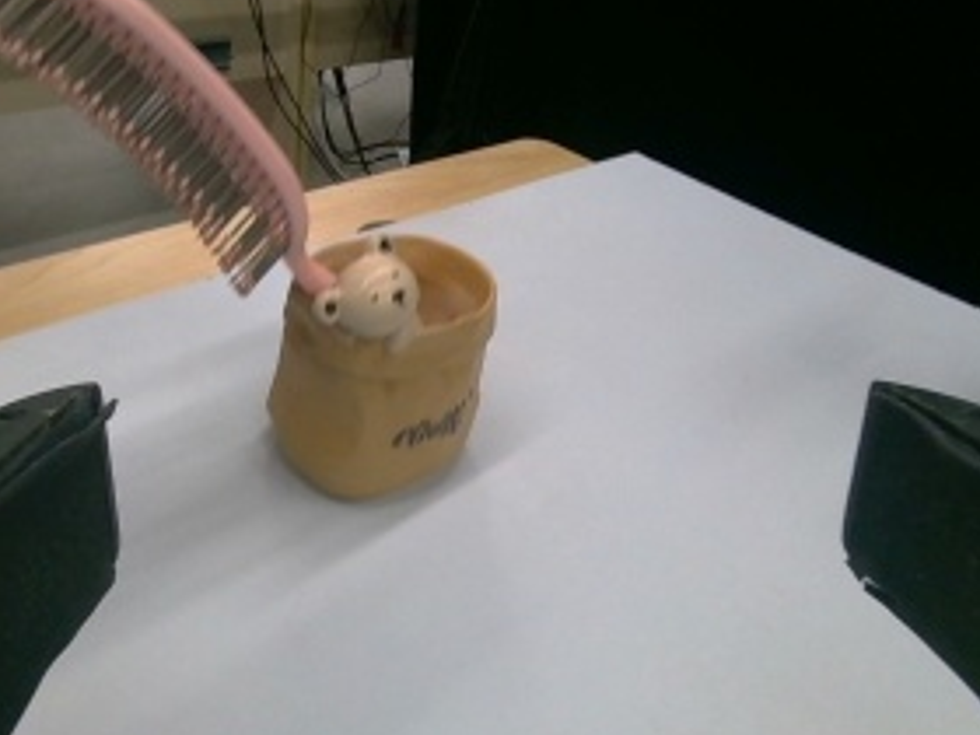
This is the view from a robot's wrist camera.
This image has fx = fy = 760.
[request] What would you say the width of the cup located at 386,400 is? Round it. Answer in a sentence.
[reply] The breadth of the cup located at 386,400 is about 8 cm.
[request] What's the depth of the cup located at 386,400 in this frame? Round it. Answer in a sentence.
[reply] The cup located at 386,400 sits 26 cm from the camera.
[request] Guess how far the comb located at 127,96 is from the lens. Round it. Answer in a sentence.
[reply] The distance from the camera to the comb located at 127,96 is 19 cm.
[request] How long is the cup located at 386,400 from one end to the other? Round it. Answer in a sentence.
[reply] In the real world, the longest dimension of the cup located at 386,400 is about 11 cm.
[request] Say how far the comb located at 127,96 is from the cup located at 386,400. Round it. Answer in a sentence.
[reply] A string stretched from the comb located at 127,96 to the cup located at 386,400 would measure 13 cm.
